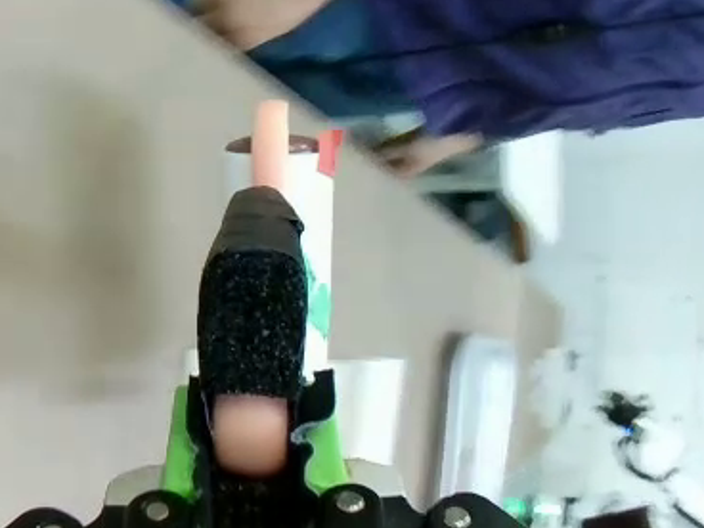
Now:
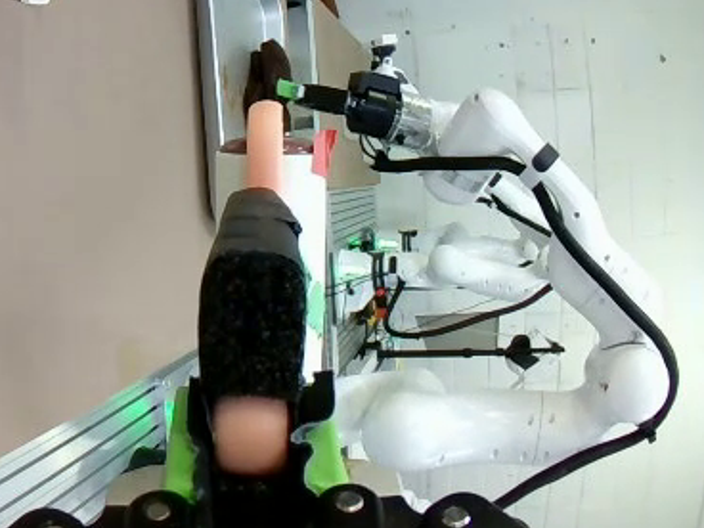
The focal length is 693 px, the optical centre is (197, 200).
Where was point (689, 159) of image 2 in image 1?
out of view
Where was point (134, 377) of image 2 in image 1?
out of view
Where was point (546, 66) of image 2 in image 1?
out of view
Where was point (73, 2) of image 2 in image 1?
hidden
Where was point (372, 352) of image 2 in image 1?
out of view
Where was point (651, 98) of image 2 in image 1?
out of view
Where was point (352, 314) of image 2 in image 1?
out of view
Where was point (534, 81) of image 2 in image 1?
out of view
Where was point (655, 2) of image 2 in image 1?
out of view
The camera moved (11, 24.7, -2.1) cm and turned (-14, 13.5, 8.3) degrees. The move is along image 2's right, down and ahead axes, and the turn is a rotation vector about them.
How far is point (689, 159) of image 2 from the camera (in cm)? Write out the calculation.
Match in image 1: out of view, so can't triangulate
Depth by eye ≈ 296.7 cm
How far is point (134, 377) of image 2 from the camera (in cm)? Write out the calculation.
Match in image 1: out of view, so can't triangulate
Depth by eye ≈ 63.9 cm
